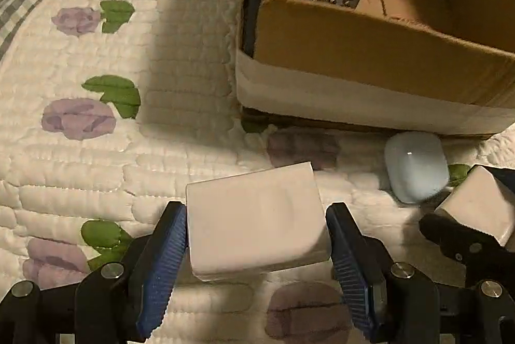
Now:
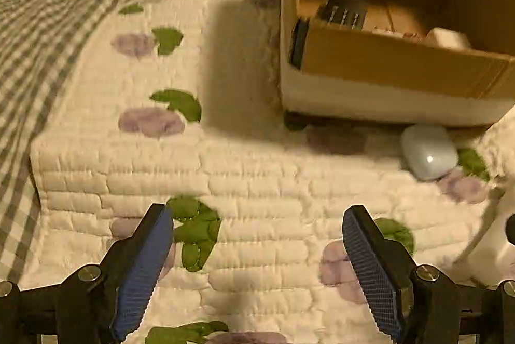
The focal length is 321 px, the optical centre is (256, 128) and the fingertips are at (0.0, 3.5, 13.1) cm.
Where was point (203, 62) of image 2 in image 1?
[151, 42]
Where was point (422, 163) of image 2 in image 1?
[407, 182]
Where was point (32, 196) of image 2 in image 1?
out of view
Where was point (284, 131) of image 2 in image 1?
[239, 133]
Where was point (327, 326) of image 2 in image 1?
out of view
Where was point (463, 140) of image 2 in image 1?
[458, 154]
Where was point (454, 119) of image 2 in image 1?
[452, 128]
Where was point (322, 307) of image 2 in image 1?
out of view
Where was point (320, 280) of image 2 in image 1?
[265, 332]
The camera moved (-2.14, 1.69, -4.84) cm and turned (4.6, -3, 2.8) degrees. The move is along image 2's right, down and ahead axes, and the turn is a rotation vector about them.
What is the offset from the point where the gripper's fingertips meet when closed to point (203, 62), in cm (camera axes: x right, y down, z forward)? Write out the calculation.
Match in image 1: (151, 42)
Lens distortion: too large to triangulate
Estimated depth ≈ 28.2 cm
Right of the camera ≈ -4.8 cm
Down from the camera ≈ -5.9 cm
Offset = (right, down, depth) - fingertips = (-4.8, -5.9, 28.2) - (0.0, 3.5, 13.1) = (-4.8, -9.4, 15.1) cm
Would the fingertips close on that exact spot? no
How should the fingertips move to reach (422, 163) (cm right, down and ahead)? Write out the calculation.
Match in image 1: (407, 182)
Lens distortion: large, but it has little effect on this depth
With the camera's turn undone = (407, 182) rotated by (-4.6, 3, -2.8) degrees = (434, 203)
Shift in y = 203 - 163 = 40 px
Pixels from centre = 203 - 128 = 75 px
Depth = (focal length * move down - pixels from centre * move ahead) / shift = (321 * 1.69 - 75 * (-4.84)) / 40 = (542.49 - (-363)) / 40 = 905.49 / 40 = 22.6 cm
Right of the camera ≈ 13.0 cm
Down from the camera ≈ 2.8 cm
Offset = (right, down, depth) - fingertips = (13.0, 2.8, 22.6) - (0.0, 3.5, 13.1) = (13.0, -0.7, 9.5) cm
Would the fingertips close on that exact spot? no
